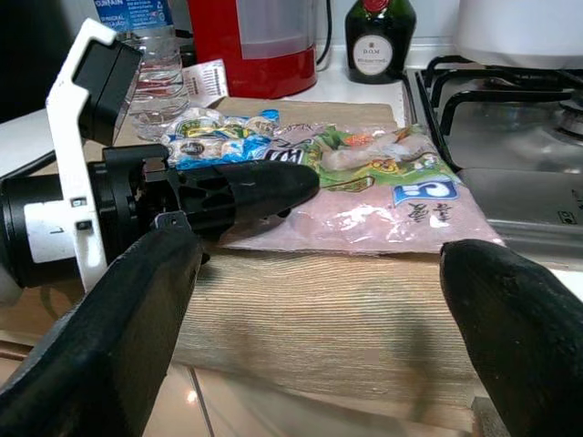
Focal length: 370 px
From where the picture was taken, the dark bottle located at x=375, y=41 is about 50.9 centimeters away.
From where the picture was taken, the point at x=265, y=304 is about 17.7 centimeters away.
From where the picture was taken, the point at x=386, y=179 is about 21.5 centimeters away.
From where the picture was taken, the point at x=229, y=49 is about 46.4 centimeters away.
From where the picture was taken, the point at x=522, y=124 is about 34.6 centimeters away.
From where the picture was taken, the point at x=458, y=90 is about 46.3 centimeters away.
